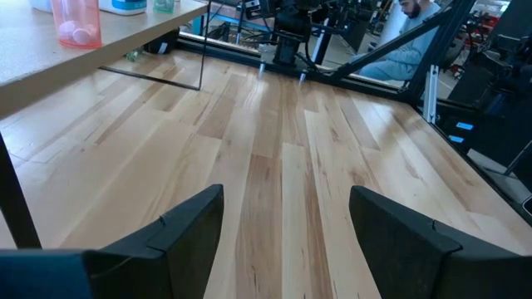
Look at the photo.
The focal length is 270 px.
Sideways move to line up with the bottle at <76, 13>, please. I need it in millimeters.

left by 118

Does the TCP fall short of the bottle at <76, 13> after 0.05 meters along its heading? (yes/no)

Yes.

